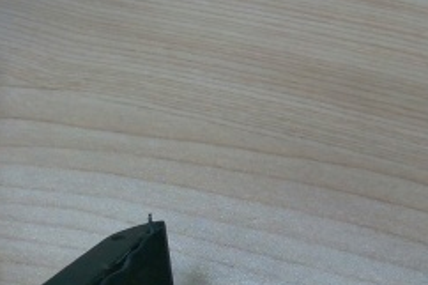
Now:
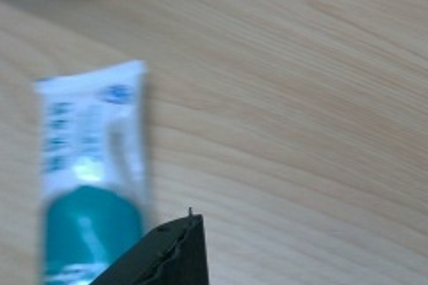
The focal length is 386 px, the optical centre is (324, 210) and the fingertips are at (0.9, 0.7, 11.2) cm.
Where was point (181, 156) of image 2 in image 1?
[24, 153]
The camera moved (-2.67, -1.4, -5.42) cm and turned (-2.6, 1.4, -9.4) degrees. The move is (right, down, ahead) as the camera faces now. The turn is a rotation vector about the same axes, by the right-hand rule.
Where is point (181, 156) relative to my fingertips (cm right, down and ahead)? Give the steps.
In image 1: (24, 153)
Lens distortion: small
Corrected for the turn = (24, 153) rotated by (2.6, -1.4, 9.4) degrees = (21, 83)
Disparity in x = 21 − 181 = -160 px
Pixels from centre = 21 − 324 = -303 px
Depth = (focal length × move right − pixels from centre × move ahead) ÷ disparity = (386 × (-2.67) − (-303) × (-5.42)) ÷ (-160) = (-1030.62 − 1642.26) ÷ (-160) = -2672.88 ÷ (-160) = 16.7 cm
Right of the camera = (x − centre x) × depth ÷ focal length = (181 − 324) × 16.7 ÷ 386 = -6.2 cm
Down from the camera = (y − centre y) × depth ÷ focal length = (156 − 210) × 16.7 ÷ 386 = -2.3 cm
Offset = (right, down, depth) − fingertips = (-6.2, -2.3, 16.7) − (0.9, 0.7, 11.2) = (-7.1, -3.0, 5.5) cm
Between the fingers? no
